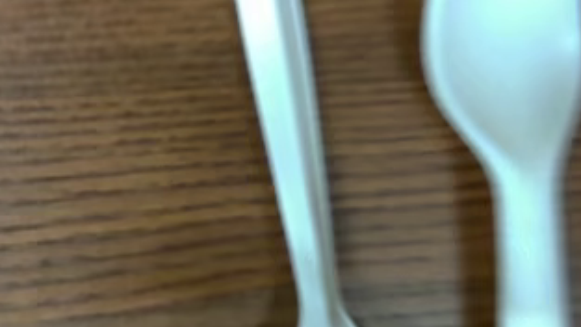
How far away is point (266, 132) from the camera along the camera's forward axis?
12.0 cm

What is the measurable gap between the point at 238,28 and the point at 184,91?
16 mm

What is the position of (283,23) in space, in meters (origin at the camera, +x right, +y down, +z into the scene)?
(-0.002, -0.027, 0.118)

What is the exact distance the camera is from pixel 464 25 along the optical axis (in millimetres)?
116

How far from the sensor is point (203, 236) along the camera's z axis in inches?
4.75

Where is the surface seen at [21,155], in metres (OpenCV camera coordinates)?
(-0.051, -0.002, 0.113)

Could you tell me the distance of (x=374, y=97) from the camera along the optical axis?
124 mm

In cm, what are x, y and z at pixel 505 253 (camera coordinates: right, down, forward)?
(4.6, 1.9, 13.0)

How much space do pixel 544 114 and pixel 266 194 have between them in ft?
0.187

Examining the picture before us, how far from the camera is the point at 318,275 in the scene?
0.124 meters

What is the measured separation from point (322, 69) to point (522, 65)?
0.038 meters

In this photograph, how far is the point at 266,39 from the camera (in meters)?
0.118

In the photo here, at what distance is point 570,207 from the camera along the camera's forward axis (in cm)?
13.4

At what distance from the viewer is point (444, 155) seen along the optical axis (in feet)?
0.420

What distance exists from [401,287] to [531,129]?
42mm

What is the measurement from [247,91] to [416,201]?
0.042 m

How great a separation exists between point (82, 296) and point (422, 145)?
76 millimetres

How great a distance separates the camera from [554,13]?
0.118m
